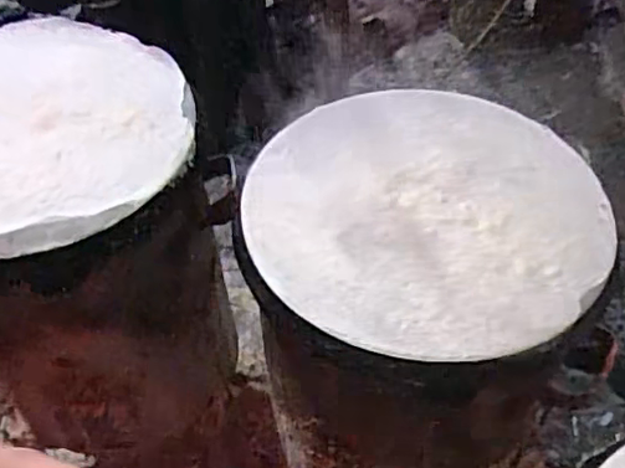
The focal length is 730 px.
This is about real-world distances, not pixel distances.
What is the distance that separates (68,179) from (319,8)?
135.9cm

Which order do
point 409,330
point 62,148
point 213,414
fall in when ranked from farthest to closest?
point 213,414, point 62,148, point 409,330

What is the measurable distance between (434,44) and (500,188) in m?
1.324

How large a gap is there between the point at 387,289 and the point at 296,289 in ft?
0.276

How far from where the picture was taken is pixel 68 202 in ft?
2.486

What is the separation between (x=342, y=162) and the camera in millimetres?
786

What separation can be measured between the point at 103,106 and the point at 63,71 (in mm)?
89

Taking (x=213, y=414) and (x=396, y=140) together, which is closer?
(x=396, y=140)

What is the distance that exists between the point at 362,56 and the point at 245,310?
943mm

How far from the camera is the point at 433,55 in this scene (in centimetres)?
199.4

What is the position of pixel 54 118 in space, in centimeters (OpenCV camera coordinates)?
(-29.0, -12.8, 84.3)

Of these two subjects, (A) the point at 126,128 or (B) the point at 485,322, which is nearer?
(B) the point at 485,322

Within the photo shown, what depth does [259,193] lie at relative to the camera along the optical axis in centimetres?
75.4

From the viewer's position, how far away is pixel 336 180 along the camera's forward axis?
0.763m

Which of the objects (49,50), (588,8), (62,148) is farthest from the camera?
(588,8)

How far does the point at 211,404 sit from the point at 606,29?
4.779ft

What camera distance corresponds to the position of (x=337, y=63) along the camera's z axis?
2.177 meters

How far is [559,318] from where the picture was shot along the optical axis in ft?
2.142

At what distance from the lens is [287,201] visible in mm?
740

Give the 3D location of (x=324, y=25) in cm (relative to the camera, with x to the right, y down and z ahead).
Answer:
(3.5, -56.6, 206.5)

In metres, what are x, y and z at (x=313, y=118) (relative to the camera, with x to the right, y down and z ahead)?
(0.002, -0.130, 0.847)

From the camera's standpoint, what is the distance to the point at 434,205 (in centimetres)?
74.3
